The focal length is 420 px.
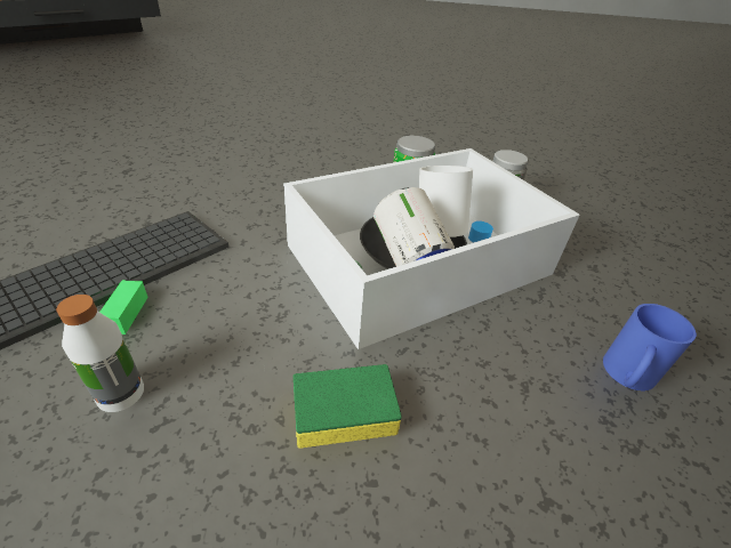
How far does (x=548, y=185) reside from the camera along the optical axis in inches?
38.82

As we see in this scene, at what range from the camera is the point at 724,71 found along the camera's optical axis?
205.6cm

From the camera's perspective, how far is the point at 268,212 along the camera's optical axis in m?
0.816

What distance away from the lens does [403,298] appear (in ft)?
1.814

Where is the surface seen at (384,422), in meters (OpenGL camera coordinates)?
(0.020, -0.161, -0.458)

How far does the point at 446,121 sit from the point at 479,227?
2.033 feet

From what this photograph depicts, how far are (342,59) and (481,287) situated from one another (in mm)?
1446

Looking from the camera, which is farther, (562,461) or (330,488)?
(562,461)

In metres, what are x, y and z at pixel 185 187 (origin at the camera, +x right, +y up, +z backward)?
(-0.369, 0.177, -0.867)

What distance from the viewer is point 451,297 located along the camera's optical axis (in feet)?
2.001

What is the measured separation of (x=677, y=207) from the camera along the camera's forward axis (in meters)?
0.946

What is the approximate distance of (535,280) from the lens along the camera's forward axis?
0.708 m

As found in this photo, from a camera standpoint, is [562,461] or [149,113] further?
[149,113]

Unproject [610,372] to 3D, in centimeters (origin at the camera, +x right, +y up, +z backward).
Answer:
(32.7, -13.2, -56.5)

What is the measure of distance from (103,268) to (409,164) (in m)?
0.522

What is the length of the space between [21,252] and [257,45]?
4.930ft

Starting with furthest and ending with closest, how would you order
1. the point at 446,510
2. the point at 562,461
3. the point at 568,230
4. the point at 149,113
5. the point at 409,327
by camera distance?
1. the point at 149,113
2. the point at 568,230
3. the point at 409,327
4. the point at 562,461
5. the point at 446,510

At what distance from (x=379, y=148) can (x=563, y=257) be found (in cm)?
53.4

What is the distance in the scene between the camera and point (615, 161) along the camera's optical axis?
1.120 m

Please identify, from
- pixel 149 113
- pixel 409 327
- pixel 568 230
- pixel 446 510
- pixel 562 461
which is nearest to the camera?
pixel 446 510

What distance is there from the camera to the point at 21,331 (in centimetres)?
53.9

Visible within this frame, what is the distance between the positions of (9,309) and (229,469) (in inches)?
15.19
